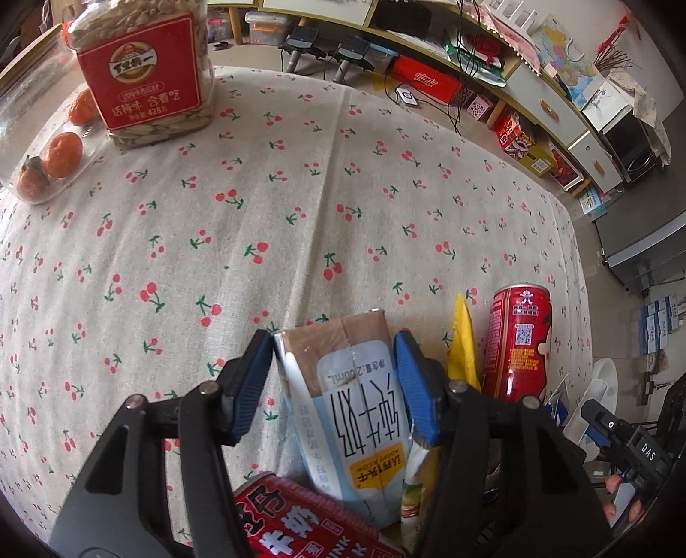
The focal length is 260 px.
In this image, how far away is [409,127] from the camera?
0.22 m

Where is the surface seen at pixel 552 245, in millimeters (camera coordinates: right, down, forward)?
(264, -29, 233)

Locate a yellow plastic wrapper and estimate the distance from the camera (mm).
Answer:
(461,342), 121 mm

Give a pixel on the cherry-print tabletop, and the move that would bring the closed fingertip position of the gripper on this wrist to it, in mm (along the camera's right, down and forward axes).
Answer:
[256,205], offset (-46, -74, 24)

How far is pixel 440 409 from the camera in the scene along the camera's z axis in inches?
2.67

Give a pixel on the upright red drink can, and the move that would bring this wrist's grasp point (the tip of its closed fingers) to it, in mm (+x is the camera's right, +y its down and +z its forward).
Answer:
(518, 342), offset (119, 12, 1)

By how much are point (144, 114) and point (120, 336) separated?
148mm

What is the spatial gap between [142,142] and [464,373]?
0.857 feet

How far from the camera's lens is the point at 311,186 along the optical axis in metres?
0.17

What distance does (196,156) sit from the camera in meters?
0.16

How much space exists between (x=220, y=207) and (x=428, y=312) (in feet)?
0.49

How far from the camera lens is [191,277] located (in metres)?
0.13

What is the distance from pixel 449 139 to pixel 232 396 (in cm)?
28.5

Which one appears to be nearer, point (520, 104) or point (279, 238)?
point (279, 238)

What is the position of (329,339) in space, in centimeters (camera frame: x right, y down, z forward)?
(-0.1, 2.9, 10.7)

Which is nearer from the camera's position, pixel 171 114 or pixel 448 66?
pixel 171 114

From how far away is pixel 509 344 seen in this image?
0.14 metres

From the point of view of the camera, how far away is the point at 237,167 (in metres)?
0.16

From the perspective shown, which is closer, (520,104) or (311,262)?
(311,262)

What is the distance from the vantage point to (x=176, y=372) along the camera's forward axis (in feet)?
0.38
